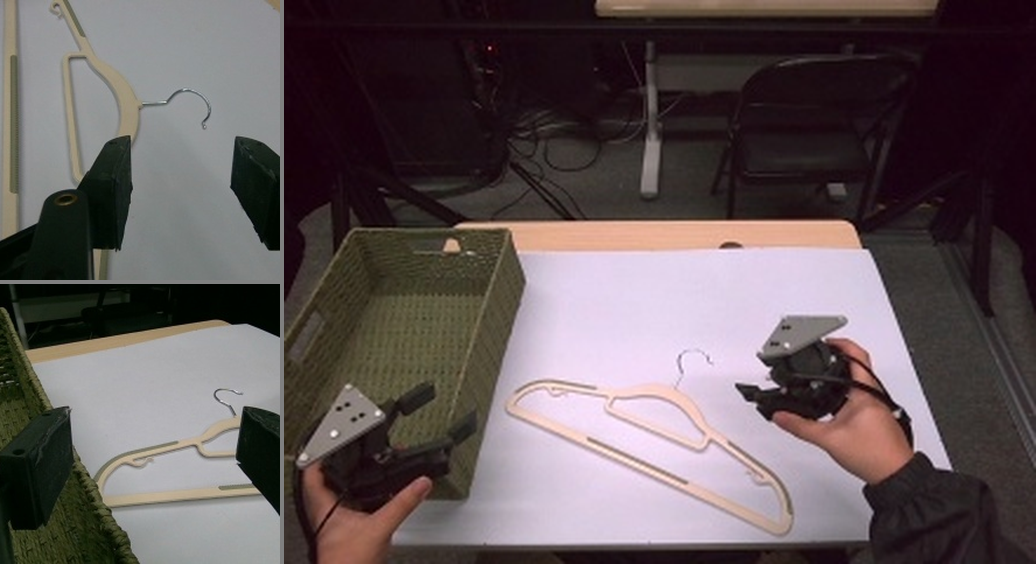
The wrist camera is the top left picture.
Find the distance between the surface at (170, 249) and the camera.
[A] 30.2 cm
[B] 20.6 cm
Answer: [B]
Which sits further from the lens, the surface at (40, 208) or the surface at (4, 246)?
[A] the surface at (40, 208)
[B] the surface at (4, 246)
Answer: [A]
Work out which of the surface at (10, 54) and the surface at (145, 192) is closer to the camera.
[A] the surface at (10, 54)
[B] the surface at (145, 192)
Answer: [B]
If I'm looking through this camera, how far away is the surface at (216, 170)?
[A] 11.0 cm
[B] 24.1 cm
[C] 5.0 cm
[D] 2.3 cm
Answer: [B]
